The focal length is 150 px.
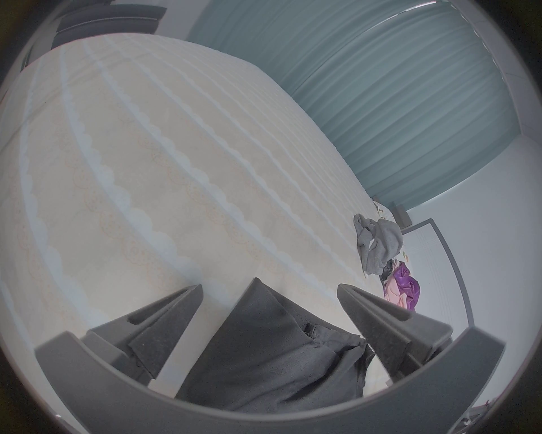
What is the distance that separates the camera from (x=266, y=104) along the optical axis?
0.406m

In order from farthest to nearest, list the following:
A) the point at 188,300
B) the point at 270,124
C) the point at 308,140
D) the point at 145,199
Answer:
the point at 308,140
the point at 270,124
the point at 145,199
the point at 188,300

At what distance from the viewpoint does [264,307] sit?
0.121 meters

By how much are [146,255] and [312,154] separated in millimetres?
492

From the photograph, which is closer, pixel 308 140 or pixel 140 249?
pixel 140 249

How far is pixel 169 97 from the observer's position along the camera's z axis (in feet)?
0.522

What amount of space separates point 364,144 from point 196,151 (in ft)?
4.871

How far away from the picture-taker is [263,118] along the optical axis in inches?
12.99

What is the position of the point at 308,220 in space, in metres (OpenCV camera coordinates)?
(0.067, 0.006, 0.253)

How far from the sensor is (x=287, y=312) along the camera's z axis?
132mm

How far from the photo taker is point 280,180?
248 mm

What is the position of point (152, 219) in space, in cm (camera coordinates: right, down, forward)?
(-9.8, 0.2, 10.1)

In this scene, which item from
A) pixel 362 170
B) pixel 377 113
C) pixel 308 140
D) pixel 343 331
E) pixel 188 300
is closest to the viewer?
pixel 188 300

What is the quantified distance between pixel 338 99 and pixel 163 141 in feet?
4.759

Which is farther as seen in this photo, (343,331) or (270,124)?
(270,124)

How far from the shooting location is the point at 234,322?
0.099 meters

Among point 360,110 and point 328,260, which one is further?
point 360,110

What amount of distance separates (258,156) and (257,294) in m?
0.208

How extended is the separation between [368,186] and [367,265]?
134.1cm

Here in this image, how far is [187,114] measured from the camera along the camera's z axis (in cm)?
17.1

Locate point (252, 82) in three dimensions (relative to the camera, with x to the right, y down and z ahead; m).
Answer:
(-0.073, -0.537, 0.454)

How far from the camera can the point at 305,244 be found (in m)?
0.217

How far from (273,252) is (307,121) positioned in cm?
84.2
